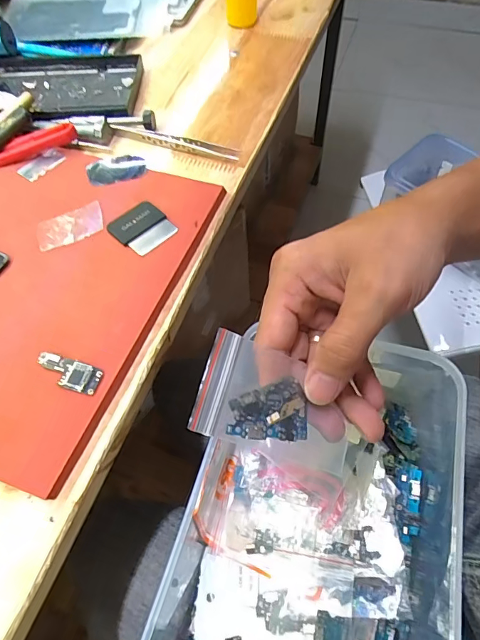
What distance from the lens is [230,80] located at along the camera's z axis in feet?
1.363

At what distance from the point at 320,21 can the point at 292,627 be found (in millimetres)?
575

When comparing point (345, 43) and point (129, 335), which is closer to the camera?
point (129, 335)

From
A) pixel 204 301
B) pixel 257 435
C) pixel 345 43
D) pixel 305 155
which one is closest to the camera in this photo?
pixel 257 435

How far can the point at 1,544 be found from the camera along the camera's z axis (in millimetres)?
208

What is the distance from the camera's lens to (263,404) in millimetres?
203

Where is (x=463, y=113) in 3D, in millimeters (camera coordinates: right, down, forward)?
(778, -716, 1448)

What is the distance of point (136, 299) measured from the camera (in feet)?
0.914

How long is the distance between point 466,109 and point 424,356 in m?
1.514

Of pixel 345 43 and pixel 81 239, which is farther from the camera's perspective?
pixel 345 43

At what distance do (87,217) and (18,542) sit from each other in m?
0.216

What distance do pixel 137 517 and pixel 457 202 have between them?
12.89 inches

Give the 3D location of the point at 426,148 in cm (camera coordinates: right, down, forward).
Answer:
(30.0, -27.6, 67.2)

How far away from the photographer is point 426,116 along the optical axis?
1.451 metres

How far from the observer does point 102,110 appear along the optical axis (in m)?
0.376

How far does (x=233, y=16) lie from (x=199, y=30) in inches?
1.59

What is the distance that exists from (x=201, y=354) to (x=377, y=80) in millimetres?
1321

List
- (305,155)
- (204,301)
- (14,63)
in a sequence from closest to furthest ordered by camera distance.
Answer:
(14,63) → (204,301) → (305,155)

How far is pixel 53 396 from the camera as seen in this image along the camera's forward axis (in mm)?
241

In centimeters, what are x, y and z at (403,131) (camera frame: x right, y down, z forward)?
(57.5, -66.3, 146.6)

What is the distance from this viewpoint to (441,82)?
5.078ft

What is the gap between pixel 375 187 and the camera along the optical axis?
738 millimetres

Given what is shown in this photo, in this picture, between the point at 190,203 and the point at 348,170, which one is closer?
the point at 190,203
